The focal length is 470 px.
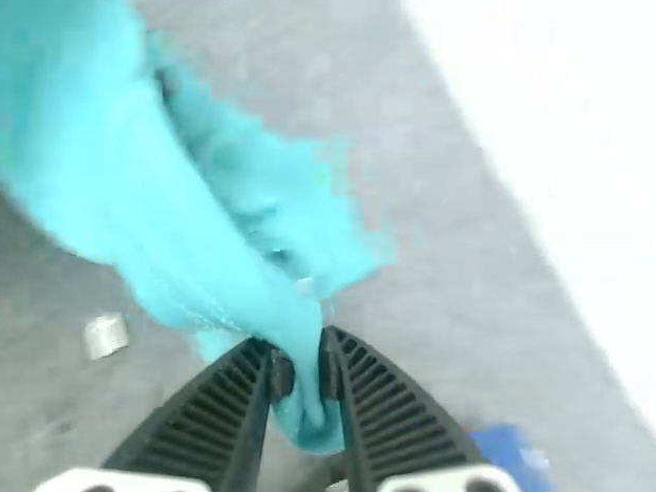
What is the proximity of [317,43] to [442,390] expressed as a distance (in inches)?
11.53

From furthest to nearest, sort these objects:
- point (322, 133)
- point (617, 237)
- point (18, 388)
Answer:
point (617, 237), point (322, 133), point (18, 388)

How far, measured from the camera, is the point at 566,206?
462mm

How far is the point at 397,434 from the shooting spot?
90mm

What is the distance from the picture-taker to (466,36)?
1.441 ft

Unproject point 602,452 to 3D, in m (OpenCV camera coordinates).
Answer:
(0.271, 0.204, 0.460)

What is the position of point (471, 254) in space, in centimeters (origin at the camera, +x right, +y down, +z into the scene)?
(12.9, 0.8, 42.1)

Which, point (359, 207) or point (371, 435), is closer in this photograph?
point (371, 435)

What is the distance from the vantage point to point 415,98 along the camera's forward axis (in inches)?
16.35

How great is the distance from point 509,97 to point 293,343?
399 mm

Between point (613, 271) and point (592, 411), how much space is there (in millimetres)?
142

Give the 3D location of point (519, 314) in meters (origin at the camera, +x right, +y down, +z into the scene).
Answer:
(0.178, 0.064, 0.438)

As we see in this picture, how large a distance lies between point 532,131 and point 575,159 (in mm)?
47

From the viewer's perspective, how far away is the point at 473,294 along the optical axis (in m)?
0.41

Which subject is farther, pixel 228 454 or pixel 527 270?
pixel 527 270

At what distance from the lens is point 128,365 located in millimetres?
271

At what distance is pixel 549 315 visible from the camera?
458 millimetres

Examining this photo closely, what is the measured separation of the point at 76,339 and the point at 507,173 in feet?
1.28

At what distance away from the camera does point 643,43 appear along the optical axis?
0.34 meters

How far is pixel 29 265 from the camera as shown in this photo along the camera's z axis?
0.843ft

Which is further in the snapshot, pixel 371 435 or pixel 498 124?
pixel 498 124

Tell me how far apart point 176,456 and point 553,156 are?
1.471ft

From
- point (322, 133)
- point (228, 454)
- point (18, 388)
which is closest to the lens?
point (228, 454)
